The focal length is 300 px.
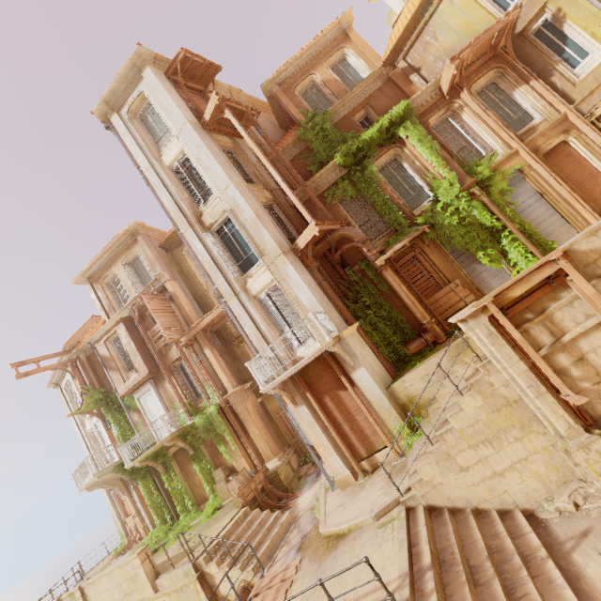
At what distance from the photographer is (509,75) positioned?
12.8 m

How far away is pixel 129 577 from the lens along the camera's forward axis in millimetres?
11984

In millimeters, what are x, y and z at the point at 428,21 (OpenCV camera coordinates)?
(6162, -13430, 14445)

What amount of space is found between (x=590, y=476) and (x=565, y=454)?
606 mm

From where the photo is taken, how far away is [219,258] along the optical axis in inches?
511

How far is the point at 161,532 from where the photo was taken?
16484 mm

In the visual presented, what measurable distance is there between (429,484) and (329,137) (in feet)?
53.4

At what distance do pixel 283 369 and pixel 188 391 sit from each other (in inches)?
363

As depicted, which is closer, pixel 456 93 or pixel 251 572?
pixel 251 572

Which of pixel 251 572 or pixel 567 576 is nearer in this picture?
pixel 567 576

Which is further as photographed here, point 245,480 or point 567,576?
point 245,480

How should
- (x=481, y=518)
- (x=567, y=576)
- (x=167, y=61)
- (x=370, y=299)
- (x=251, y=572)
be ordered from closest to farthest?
(x=567, y=576) → (x=481, y=518) → (x=251, y=572) → (x=370, y=299) → (x=167, y=61)

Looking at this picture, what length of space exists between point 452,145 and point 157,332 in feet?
62.5

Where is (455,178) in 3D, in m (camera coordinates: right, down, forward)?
(6.42, -5.02, 12.41)

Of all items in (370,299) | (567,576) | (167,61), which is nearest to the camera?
(567,576)

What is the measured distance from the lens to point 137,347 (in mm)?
18500

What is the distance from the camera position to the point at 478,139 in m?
13.0

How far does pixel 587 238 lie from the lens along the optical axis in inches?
281

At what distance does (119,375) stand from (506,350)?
20.2 m

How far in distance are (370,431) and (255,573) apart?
5562 millimetres

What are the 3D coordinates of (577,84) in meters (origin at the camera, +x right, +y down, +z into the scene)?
(10.92, -8.48, 11.83)

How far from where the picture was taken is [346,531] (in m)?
8.47

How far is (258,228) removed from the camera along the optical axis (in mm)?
12172
